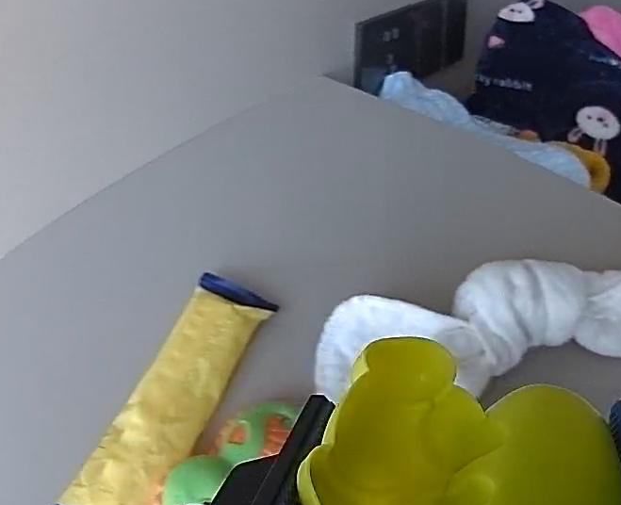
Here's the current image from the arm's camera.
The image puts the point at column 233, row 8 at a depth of 0.404 m.
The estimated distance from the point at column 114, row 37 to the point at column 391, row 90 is 0.294 m.
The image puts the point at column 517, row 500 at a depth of 0.082 m.
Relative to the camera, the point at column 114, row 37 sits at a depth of 0.348 m.
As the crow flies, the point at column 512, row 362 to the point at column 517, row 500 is 0.171 m.
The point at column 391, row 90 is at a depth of 0.553 m.
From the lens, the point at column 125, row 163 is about 0.402 m away.
